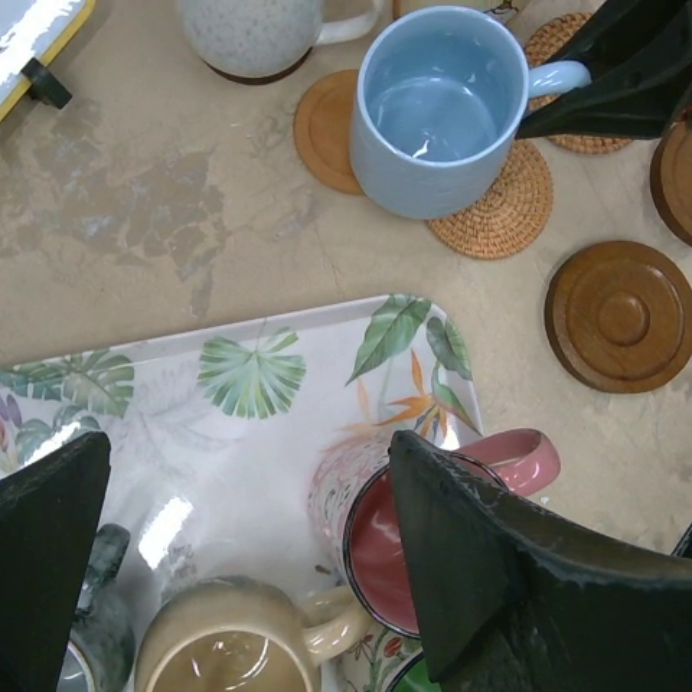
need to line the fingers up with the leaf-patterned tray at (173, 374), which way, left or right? left
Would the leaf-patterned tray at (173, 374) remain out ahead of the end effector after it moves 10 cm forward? yep
